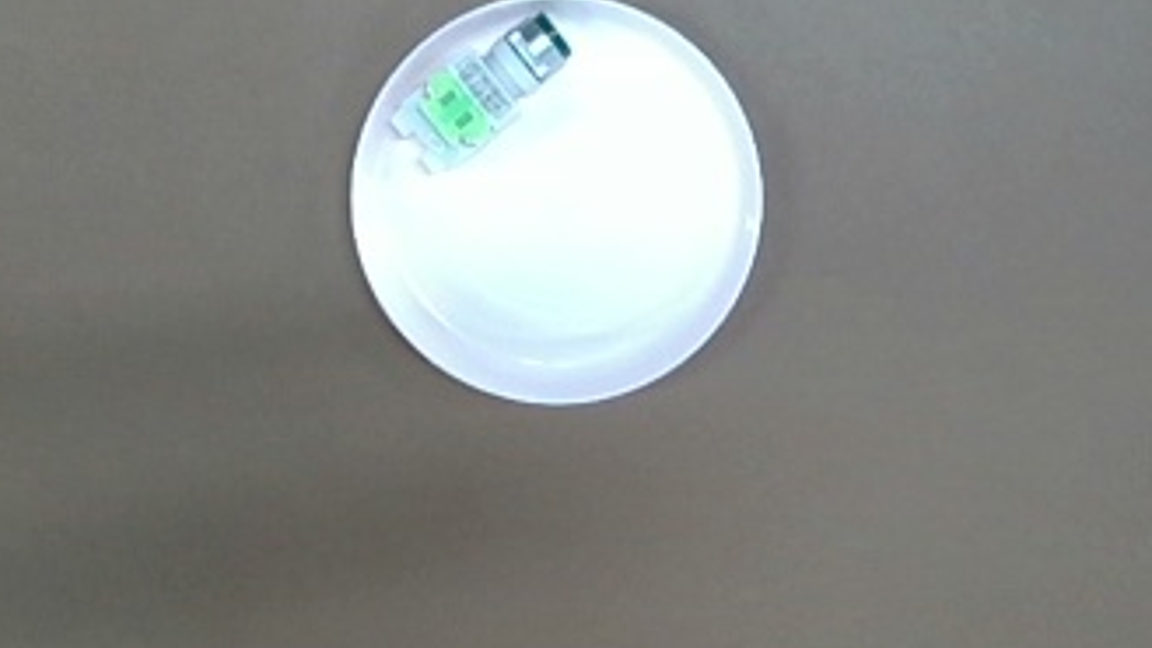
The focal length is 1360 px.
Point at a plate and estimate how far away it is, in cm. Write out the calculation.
Position in the image: (565, 264)
Opposite edges: (351, 199), (761, 199)
Size in pixels = 761 − 351 = 410 px
Real size ≈ 18.5 cm
Depth = focal length × real size ÷ size in pixels = 1360 × 18.5 ÷ 410 = 61.4 cm
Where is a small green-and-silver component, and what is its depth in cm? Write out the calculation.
Position in the image: (477, 92)
Opposite edges: (420, 144), (553, 25)
Size in pixels = √((553 − 420)² + (144 − 25)²) = 178 px
Real size ≈ 7.9 cm
Depth = focal length × real size ÷ size in pixels = 1360 × 7.9 ÷ 178 = 60.4 cm
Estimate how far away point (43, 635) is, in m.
0.651
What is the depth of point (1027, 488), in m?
0.639
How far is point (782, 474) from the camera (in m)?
0.639
